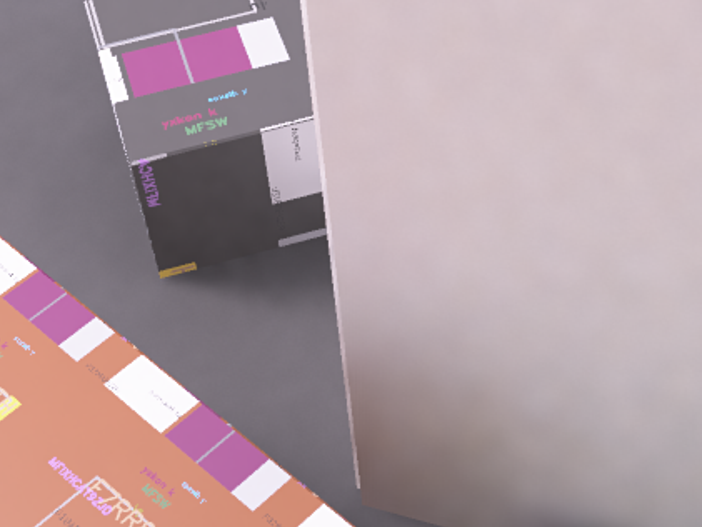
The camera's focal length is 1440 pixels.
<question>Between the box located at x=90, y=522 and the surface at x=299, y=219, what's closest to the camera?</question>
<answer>the box located at x=90, y=522</answer>
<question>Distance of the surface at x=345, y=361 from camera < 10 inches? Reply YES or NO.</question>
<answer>NO</answer>
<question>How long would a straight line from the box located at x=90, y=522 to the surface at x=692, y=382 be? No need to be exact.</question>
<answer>approximately 5 inches</answer>
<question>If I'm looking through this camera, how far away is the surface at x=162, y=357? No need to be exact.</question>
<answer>approximately 18 inches</answer>
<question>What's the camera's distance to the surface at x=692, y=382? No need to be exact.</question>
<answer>approximately 13 inches</answer>
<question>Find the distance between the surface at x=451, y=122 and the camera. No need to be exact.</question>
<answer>approximately 11 inches</answer>
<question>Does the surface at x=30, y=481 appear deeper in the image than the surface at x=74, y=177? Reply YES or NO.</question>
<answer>NO</answer>
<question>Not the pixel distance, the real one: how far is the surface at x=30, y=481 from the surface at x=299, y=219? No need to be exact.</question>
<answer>approximately 7 inches</answer>
